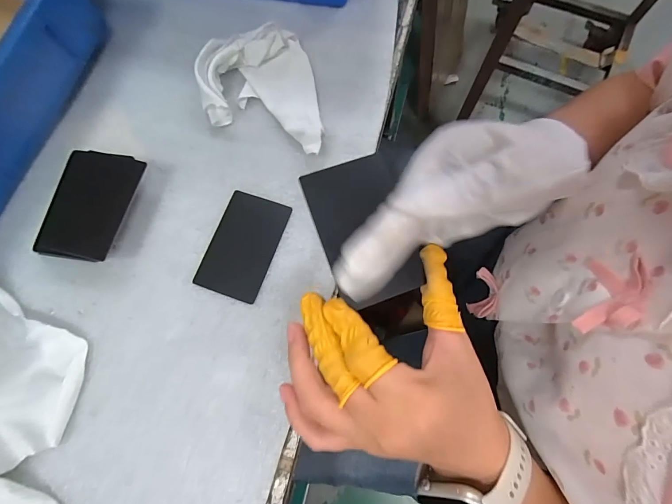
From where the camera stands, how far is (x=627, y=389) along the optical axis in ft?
0.544

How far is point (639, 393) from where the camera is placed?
0.161 m

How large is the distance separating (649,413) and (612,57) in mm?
1358

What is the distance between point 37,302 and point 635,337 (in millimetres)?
399

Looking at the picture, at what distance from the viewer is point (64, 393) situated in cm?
24.7

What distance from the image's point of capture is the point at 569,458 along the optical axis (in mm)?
195

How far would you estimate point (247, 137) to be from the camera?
30.9 cm

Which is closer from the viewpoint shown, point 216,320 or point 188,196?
point 216,320

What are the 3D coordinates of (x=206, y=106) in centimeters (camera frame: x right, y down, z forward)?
(-11.2, -12.5, 29.7)

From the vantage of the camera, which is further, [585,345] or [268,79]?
[268,79]

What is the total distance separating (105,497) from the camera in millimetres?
232

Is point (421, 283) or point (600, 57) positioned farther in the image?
point (600, 57)

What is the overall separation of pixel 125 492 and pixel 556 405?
0.280 m

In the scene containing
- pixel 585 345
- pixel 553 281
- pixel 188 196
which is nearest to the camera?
pixel 585 345

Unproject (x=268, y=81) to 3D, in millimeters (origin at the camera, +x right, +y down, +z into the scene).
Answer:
(-61, -154, 311)

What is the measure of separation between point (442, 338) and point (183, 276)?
200mm

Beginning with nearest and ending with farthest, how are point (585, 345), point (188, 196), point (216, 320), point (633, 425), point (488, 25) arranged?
point (633, 425)
point (585, 345)
point (216, 320)
point (188, 196)
point (488, 25)

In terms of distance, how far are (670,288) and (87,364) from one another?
368 mm

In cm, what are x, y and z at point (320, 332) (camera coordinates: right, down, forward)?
(-0.9, 4.4, 19.0)

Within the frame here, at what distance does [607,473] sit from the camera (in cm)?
17.4

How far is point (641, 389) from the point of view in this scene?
0.161 m

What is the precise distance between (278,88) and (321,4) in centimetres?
11.0

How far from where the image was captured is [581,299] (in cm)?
20.6
